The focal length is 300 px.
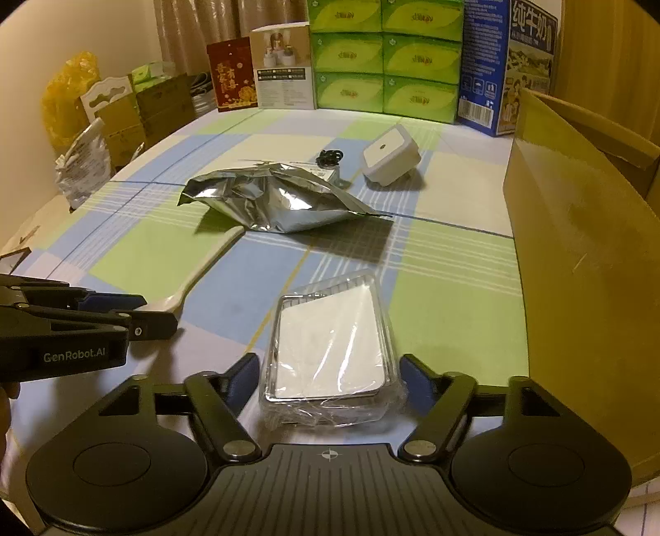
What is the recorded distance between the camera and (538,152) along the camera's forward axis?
18.4 centimetres

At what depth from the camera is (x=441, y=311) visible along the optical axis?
0.662 ft

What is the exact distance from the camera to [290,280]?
230 mm

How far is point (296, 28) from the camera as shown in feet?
1.343

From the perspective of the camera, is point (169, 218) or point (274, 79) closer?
point (169, 218)

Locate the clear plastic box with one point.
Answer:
[330, 351]

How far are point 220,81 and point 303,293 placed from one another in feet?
2.006

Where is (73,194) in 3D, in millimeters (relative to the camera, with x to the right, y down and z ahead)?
(-934, -330, 809)

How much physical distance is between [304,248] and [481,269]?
0.482 ft

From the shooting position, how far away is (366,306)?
12.9 cm

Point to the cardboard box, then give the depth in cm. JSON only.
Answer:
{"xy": [578, 248], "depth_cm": 11.9}

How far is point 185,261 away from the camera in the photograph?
0.252m

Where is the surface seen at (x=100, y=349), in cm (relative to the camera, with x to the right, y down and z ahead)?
(-9.8, 2.8, 10.4)

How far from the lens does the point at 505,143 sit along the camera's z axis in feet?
1.368

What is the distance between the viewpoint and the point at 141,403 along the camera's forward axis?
6.5cm

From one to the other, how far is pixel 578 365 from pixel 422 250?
6.39 inches

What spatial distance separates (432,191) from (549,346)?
215 mm

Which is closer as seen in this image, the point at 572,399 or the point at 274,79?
the point at 572,399

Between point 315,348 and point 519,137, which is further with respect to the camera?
point 519,137
